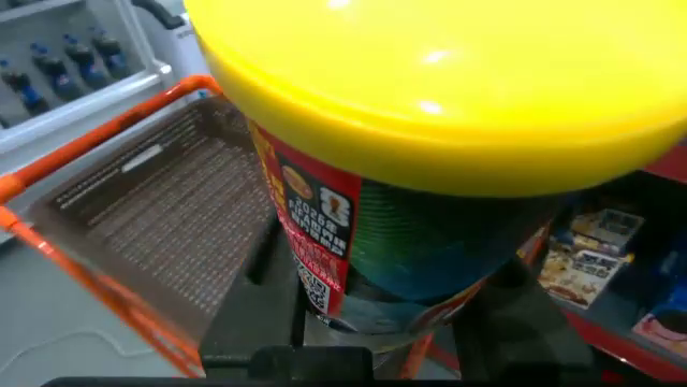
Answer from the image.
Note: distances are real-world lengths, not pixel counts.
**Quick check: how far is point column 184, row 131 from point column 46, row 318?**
about 1.014m

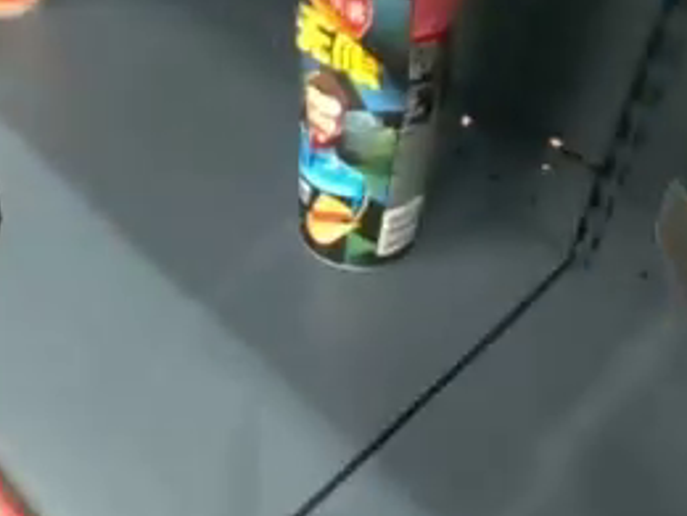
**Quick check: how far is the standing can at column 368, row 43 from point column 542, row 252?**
about 0.184m

